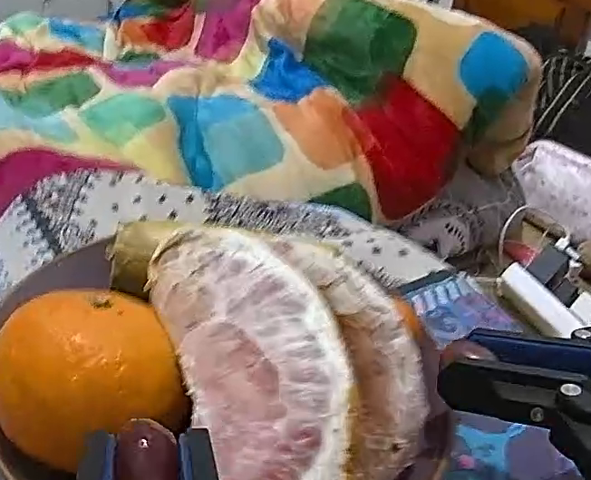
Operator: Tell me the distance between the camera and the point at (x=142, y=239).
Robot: 23.2 centimetres
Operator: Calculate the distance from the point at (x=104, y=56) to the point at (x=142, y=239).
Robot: 75.6 centimetres
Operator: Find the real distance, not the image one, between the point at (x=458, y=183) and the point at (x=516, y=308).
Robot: 17.8 centimetres
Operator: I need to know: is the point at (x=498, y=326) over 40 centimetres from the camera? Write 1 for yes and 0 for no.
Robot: 0
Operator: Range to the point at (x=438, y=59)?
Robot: 63.7 centimetres
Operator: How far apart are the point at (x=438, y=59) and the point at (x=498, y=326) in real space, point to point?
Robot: 42.6 centimetres
